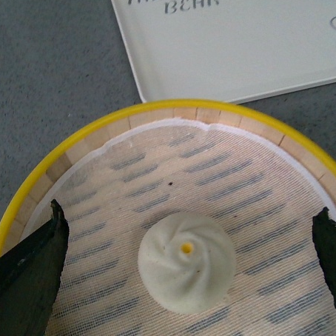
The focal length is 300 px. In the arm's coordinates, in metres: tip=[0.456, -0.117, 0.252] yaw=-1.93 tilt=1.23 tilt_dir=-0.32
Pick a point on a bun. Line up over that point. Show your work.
Bun: at (186, 260)
Going straight down, the gripper lands at: (186, 288)
Error right in the picture ≈ 0.000 m
Error up in the picture ≈ 0.013 m
Picture right, in the arm's axes = (cos(yaw), sin(yaw)) = (cos(-1.93), sin(-1.93)) = (-0.352, -0.936)
Picture up, in the arm's axes = (-sin(yaw), cos(yaw)) = (0.936, -0.352)
Move = error right × picture right + error up × picture up = 0.000 × (-0.352, -0.936) + 0.013 × (0.936, -0.352) = (0.012, -0.005) m
New position = tip + move = (0.456, -0.117) + (0.012, -0.005) = (0.468, -0.122) m
Distance to move = √(0.012² + (-0.005)²) = 0.013 m
Already lined up (within 0.02 m)? 0.013 < 0.02, so yes
